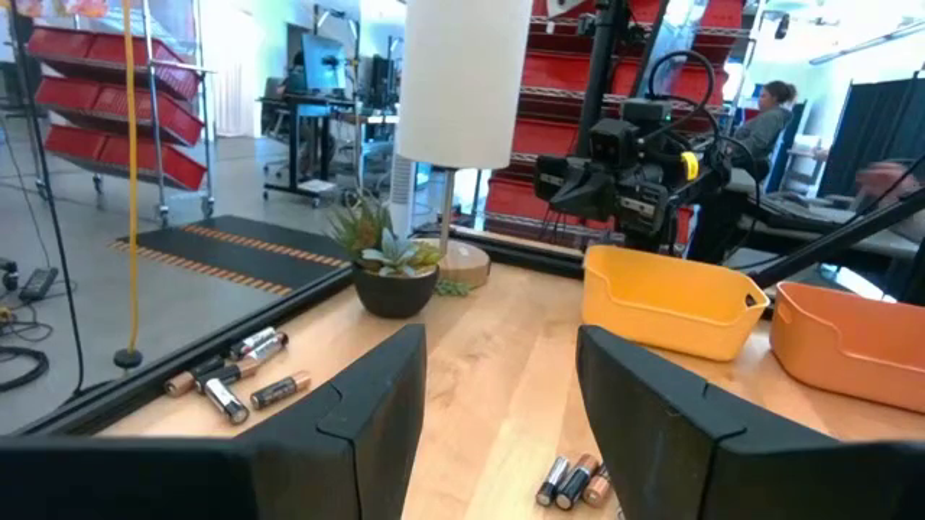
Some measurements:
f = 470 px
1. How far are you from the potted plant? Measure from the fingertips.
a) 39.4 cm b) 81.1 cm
a)
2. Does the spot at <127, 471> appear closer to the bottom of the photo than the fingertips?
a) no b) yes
b)
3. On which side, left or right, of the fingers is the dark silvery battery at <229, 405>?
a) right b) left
b)
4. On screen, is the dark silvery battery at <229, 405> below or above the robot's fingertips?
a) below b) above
a)
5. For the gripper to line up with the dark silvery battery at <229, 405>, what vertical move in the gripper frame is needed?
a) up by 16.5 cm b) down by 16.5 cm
b)
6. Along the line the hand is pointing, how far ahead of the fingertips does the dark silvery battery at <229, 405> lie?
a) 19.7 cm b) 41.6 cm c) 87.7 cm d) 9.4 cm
a)
